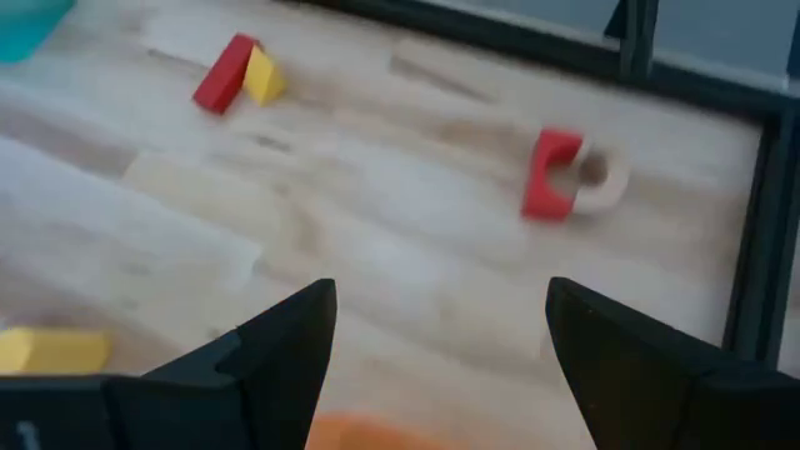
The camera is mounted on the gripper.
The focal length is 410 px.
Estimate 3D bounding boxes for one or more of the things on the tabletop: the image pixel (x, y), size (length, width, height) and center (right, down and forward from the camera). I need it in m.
white ring: [588, 200]; [0.063, 0.026, 0.030]; [0.146, -0.026, 0.295] m
red arch block: [553, 148]; [0.063, 0.032, 0.033]; [0.110, -0.033, 0.300] m
yellow block: [264, 80]; [0.039, 0.030, 0.027]; [-0.122, -0.127, 0.357] m
red rectangular block: [224, 80]; [0.078, 0.030, 0.016]; [-0.153, -0.134, 0.368] m

